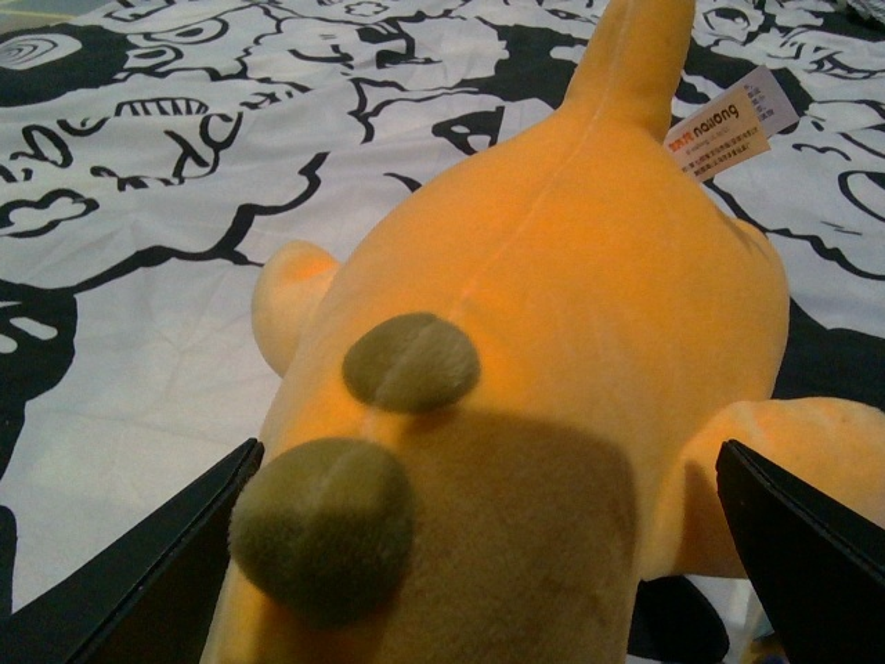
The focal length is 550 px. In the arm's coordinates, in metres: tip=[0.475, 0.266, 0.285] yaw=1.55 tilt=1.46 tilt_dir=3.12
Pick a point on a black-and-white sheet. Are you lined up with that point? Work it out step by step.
Black-and-white sheet: pixel (151, 278)
Spot straight below the gripper: (485, 461)
Gap right in the picture ≈ -0.169 m
Gap up in the picture ≈ 0.192 m
Picture right, in the arm's axes = (cos(yaw), sin(yaw)) = (cos(1.55), sin(1.55)) = (0.021, 1.000)
Picture up, in the arm's axes = (-sin(yaw), cos(yaw)) = (-1.000, 0.021)
Move = gap right * picture right + gap up * picture up = -0.169 * (0.021, 1.000) + 0.192 * (-1.000, 0.021) = (-0.196, -0.165) m
Target = tip + move = (0.475, 0.266) + (-0.196, -0.165) = (0.279, 0.101) m
Length of the move = sqrt((-0.196)^2 + (-0.165)^2) = 0.256 m
Lined up (within 0.02 m)? 0.256 >= 0.02, so no
